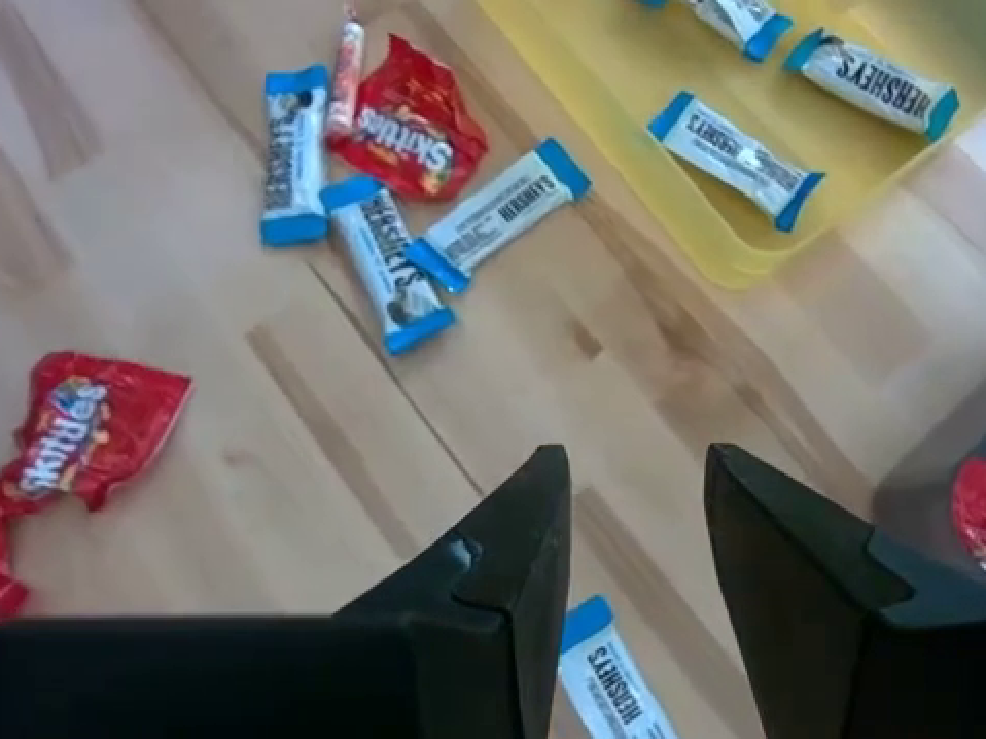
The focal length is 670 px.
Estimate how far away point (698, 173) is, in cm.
33.7
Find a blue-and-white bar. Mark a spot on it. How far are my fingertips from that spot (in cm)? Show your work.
Where the fingertips would meet: at (654, 479), depth ≈ 10.9 cm
Blue-and-white bar: at (616, 690), depth ≈ 27.3 cm
Ahead = object depth − fingertip depth = 27.3 − 10.9 = 16.4 cm
Right of the fingertips ≈ 0.1 cm
Down from the fingertips ≈ 11.4 cm
Straight-line distance = √(ahead² + right² + down²) = √(16.4² + 0.1² + 11.4²) = 20.0 cm
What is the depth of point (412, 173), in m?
0.332
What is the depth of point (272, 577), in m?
0.289
